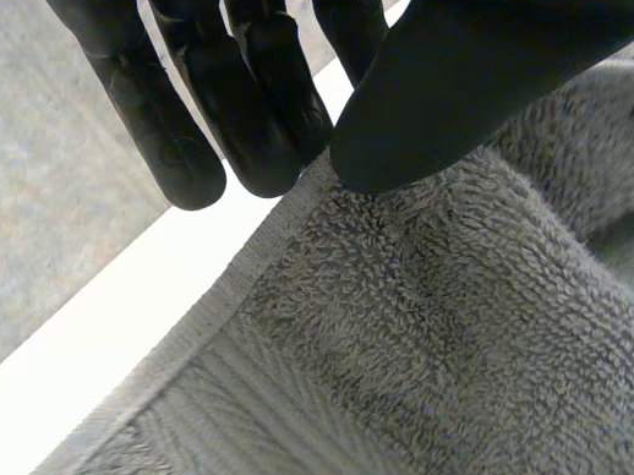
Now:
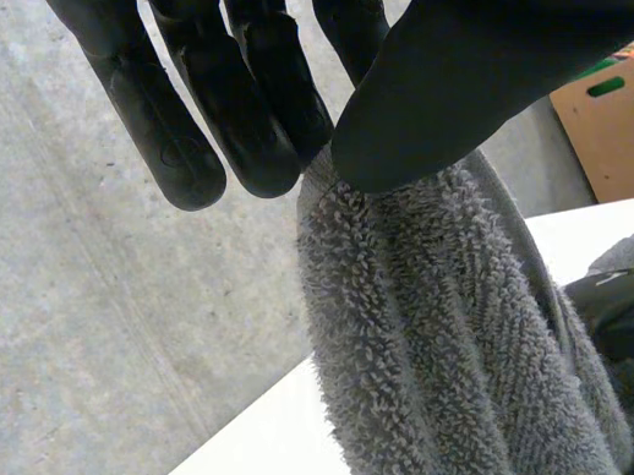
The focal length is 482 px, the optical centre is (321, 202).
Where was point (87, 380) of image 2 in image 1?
[17, 153]
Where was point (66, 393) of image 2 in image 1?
out of view
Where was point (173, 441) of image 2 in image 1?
[130, 212]
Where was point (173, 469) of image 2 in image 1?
[136, 238]
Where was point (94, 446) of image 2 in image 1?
[44, 220]
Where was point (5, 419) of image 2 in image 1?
out of view
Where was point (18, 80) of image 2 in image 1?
out of view
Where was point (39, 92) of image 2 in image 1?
out of view
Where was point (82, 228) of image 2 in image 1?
out of view
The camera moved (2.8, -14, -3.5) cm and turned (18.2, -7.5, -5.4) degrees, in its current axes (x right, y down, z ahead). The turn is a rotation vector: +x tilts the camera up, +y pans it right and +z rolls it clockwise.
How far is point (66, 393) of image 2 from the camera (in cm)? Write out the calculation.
Same point in image 1: out of view, so can't triangulate
Depth by eye ≈ 62.6 cm
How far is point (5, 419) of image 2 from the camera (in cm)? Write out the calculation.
Same point in image 1: out of view, so can't triangulate
Depth by eye ≈ 58.7 cm
